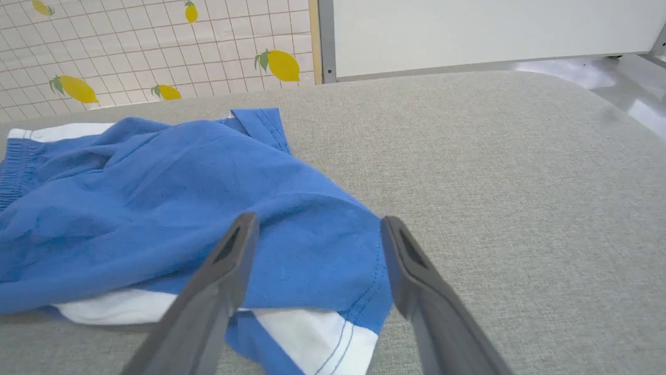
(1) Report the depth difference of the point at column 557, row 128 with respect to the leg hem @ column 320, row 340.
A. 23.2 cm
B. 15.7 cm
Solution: B. 15.7 cm
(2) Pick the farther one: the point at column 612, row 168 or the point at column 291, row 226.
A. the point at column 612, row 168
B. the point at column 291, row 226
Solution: A. the point at column 612, row 168
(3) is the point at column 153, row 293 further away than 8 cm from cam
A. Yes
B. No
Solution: A. Yes
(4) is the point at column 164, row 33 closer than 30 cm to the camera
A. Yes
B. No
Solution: B. No
